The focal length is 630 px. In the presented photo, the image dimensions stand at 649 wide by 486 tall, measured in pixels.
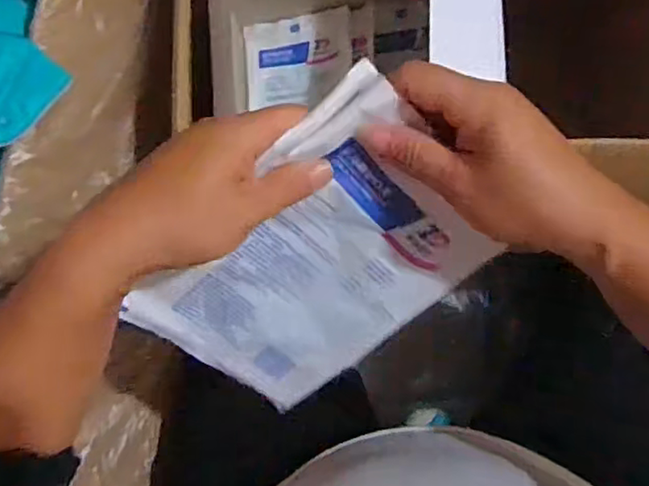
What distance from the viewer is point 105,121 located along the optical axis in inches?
24.49

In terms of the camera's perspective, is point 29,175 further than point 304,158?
Yes

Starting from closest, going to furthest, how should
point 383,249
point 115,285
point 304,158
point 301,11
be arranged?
1. point 115,285
2. point 304,158
3. point 383,249
4. point 301,11

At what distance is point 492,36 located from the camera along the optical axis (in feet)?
1.843

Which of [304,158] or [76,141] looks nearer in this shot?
[304,158]

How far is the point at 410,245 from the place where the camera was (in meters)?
0.347

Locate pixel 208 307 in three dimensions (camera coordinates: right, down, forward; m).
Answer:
(-0.067, 0.037, 0.362)

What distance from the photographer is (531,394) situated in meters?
0.559

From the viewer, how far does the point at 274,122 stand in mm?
304

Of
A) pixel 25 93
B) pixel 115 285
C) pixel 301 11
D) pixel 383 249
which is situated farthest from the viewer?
pixel 301 11

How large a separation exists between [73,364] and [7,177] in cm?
33.4

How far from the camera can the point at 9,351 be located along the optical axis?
0.857 feet

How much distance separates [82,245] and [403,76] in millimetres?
162

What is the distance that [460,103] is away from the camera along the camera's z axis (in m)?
0.283

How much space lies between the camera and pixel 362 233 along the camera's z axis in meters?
0.345

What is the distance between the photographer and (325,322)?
37.7 centimetres

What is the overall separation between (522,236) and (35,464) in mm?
240

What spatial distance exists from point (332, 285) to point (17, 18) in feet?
1.589

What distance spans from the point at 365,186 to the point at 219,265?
91 millimetres

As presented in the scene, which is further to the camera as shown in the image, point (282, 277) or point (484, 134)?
point (282, 277)

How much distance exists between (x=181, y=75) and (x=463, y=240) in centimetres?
33.3

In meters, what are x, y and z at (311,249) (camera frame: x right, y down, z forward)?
(-0.007, 0.003, 0.352)

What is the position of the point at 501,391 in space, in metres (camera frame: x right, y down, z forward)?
(0.162, 0.136, 0.575)
